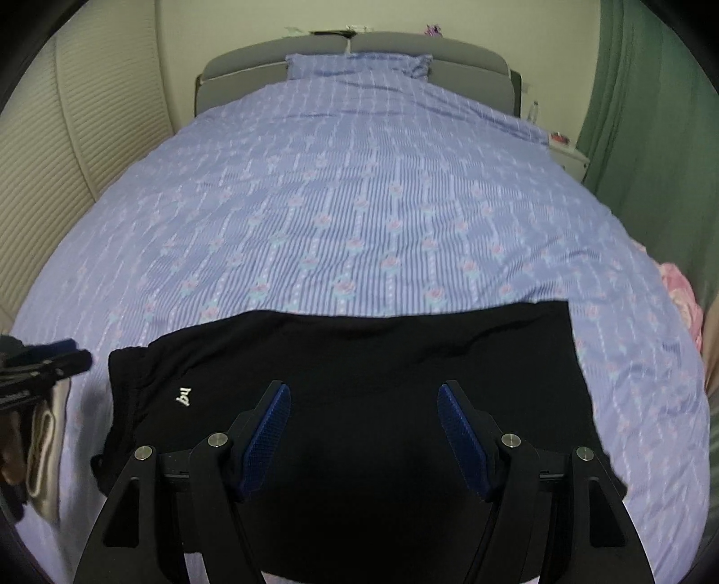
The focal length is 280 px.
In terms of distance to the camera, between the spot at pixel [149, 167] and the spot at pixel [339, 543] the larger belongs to the spot at pixel [149, 167].
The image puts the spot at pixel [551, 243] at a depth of 36.9 centimeters.
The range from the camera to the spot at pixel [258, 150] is 56.4 centimeters.
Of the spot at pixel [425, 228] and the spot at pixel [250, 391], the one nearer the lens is the spot at pixel [250, 391].
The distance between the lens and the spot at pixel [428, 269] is 33.1 centimeters.
